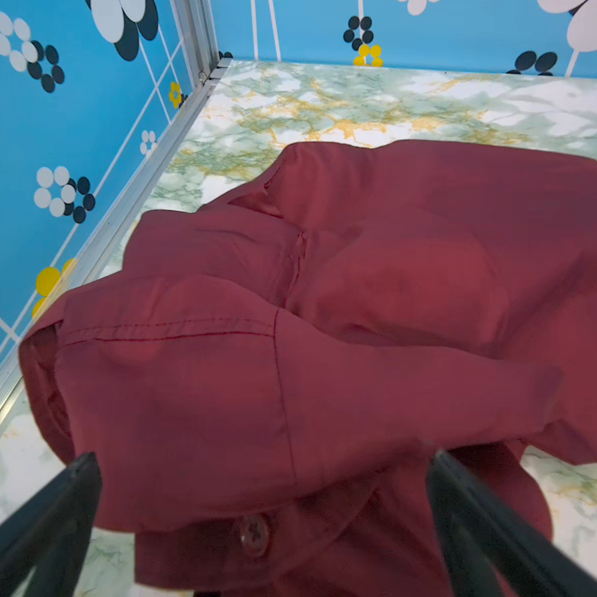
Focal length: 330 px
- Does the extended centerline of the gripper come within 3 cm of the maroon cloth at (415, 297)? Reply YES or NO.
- NO
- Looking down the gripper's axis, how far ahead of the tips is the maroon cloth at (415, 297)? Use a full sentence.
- In the gripper's forward direction, the gap from the tips to the maroon cloth at (415, 297) measures 8.7 cm.
